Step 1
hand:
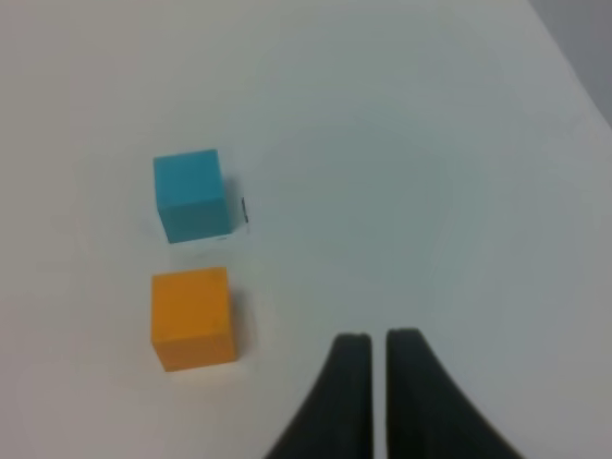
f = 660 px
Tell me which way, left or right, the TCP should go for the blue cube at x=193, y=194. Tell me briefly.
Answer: Should be left.
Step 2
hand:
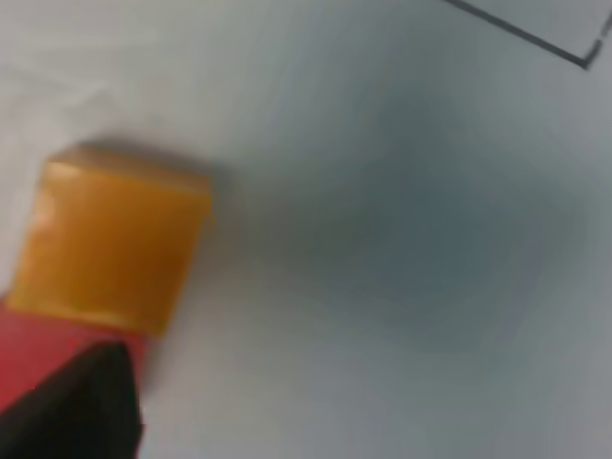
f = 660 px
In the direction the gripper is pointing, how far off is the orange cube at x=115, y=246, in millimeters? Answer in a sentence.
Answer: That'd be 55 mm.
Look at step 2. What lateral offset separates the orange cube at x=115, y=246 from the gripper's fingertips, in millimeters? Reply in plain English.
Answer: Roughly 61 mm to the left for the orange cube at x=115, y=246.
